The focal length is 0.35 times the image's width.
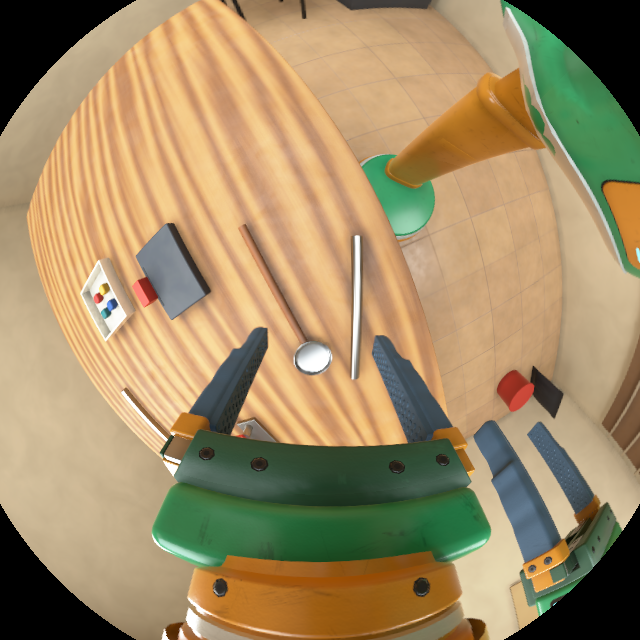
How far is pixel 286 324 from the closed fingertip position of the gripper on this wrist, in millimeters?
171

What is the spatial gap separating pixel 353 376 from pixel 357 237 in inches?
8.34

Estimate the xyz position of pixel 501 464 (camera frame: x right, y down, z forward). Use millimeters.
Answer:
(105, 84, 78)

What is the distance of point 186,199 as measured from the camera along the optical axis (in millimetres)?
256

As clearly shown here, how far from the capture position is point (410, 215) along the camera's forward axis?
0.775 m

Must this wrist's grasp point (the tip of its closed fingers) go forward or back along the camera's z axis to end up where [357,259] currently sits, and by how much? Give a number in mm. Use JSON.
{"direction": "forward", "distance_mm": 109}

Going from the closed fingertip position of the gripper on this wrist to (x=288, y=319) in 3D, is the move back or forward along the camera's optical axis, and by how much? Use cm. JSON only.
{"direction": "forward", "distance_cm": 14.8}

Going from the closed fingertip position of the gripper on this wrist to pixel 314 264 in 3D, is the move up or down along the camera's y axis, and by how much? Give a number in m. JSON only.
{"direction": "up", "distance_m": 0.092}

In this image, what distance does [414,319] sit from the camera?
324 millimetres

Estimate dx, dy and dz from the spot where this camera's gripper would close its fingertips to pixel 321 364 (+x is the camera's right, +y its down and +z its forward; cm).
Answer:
(0.1, 5.5, 18.3)

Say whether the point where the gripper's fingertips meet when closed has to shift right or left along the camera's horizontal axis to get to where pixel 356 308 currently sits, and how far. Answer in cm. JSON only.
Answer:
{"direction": "right", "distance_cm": 4.9}

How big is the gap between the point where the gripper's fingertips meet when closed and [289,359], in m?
0.200

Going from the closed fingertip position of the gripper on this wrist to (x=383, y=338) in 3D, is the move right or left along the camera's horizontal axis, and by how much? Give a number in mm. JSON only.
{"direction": "right", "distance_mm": 46}

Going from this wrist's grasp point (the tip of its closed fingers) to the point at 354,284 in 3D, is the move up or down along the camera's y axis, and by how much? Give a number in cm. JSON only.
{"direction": "up", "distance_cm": 6.4}

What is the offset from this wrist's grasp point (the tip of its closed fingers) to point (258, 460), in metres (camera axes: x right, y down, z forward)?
(-0.017, 0.021, -0.119)

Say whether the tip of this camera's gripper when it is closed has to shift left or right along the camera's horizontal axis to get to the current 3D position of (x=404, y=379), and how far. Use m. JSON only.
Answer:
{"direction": "right", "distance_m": 0.044}

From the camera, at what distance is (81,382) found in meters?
1.135

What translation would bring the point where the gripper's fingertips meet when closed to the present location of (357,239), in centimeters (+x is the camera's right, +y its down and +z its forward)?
(4.7, -11.8, 9.9)
